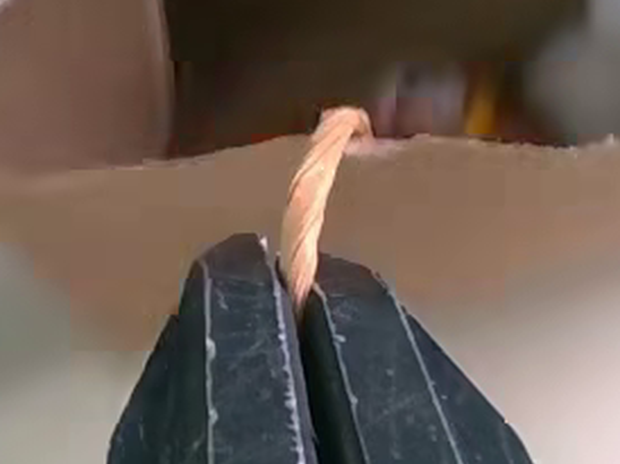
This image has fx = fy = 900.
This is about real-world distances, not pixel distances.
If I drew a straight line from pixel <225, 424> to pixel <444, 388>, how long would it be? Reply in plain English.
=> Just about 18 millimetres.
quick q: pixel <222, 349> under 110 millimetres from the cam? Write 1 for yes and 0 for no.
=> 1
Distance from pixel <503, 440> to pixel <202, 390>? Reply in plain English.
=> ~22 millimetres
Report the depth value at pixel <225, 424>. Reply in plain English.
=> Approximately 62 millimetres.
What's the 3D distance pixel <236, 243> to pixel <349, 410>? Reply in plain English.
=> I get 26 millimetres.
